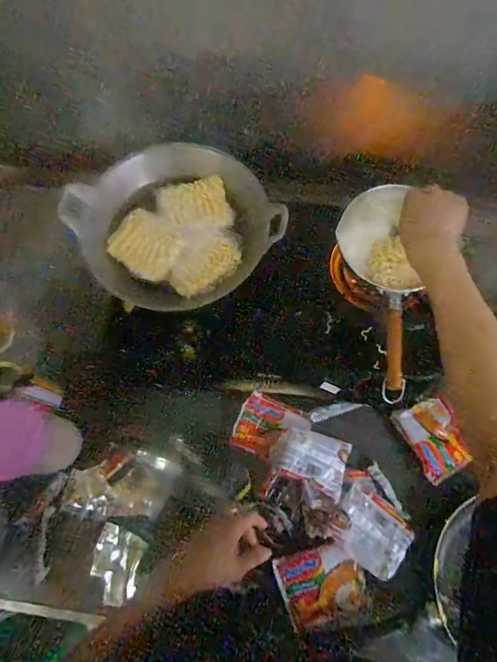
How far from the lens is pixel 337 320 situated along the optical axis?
27.79 inches

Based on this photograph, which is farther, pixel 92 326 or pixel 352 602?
pixel 92 326

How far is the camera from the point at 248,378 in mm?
715

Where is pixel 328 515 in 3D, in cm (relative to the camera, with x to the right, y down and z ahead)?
(12.8, 29.6, 65.2)

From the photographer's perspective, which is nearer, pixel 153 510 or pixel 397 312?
pixel 397 312

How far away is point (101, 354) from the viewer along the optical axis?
722 millimetres

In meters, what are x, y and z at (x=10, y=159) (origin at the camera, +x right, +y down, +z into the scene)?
(-0.324, -0.233, 0.557)

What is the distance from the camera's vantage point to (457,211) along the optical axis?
0.487 meters

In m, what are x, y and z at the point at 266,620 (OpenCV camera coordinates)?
(0.027, 0.436, 0.614)

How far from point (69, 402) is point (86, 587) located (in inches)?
11.52

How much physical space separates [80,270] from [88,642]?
1.897 ft

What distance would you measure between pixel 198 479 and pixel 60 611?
11.23 inches

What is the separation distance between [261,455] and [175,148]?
53.5 cm

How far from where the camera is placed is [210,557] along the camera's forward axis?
660 mm

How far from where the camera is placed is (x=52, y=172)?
1.983ft

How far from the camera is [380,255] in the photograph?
2.121 feet

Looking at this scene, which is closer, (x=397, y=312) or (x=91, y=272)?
(x=397, y=312)

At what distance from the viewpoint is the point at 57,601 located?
64.4cm

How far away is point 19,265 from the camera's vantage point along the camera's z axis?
632 mm

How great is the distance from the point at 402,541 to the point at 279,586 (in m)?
0.203

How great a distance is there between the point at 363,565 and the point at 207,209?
62.0cm
